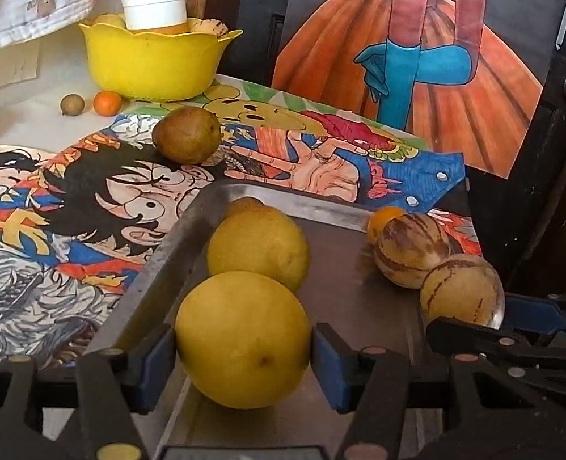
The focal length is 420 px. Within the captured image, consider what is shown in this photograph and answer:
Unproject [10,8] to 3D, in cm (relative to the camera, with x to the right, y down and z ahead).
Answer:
(-28.2, -23.8, 33.1)

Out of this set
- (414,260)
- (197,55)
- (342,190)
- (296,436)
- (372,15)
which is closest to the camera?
(296,436)

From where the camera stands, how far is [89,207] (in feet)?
0.913

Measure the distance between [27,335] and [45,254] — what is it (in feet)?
0.215

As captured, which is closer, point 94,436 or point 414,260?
point 94,436

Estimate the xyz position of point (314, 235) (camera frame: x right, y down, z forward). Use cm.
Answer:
(2.3, 0.4, 31.1)

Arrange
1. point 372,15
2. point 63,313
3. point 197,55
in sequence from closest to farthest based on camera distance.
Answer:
point 63,313, point 197,55, point 372,15

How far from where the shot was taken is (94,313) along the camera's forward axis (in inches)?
7.64

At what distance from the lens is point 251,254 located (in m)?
0.204

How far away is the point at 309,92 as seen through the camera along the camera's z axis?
0.872m

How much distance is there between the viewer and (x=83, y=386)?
79mm

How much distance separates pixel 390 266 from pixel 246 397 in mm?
153

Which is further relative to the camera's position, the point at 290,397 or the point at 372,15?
the point at 372,15

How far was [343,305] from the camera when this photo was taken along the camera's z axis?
0.249 m

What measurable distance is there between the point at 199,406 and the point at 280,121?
441mm

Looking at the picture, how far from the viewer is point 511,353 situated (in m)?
0.151

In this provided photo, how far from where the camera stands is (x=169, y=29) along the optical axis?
46.5 centimetres

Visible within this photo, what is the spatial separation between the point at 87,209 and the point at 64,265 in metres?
0.068

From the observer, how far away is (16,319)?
0.173 meters

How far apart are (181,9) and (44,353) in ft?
1.490

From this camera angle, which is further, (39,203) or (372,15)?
(372,15)

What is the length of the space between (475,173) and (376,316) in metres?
0.806

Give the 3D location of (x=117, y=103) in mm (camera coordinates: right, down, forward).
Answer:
(-188, -146, 442)
